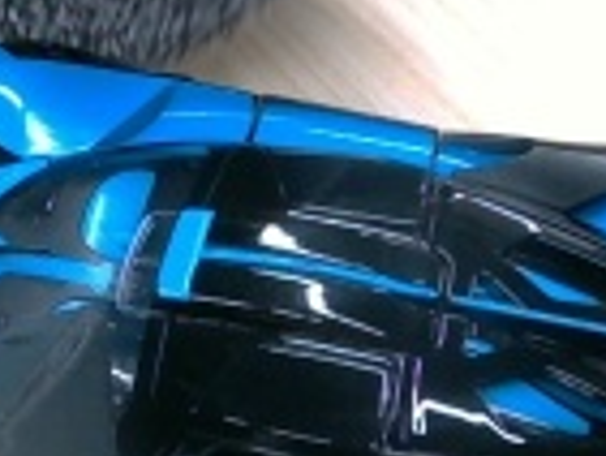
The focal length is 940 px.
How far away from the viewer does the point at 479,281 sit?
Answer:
9.5 centimetres
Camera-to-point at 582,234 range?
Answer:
9.6 centimetres
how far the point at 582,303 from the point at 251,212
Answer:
3.6 centimetres
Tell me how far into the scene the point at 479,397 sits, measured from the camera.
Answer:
9.2 centimetres
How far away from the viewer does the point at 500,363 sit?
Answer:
9.1 centimetres
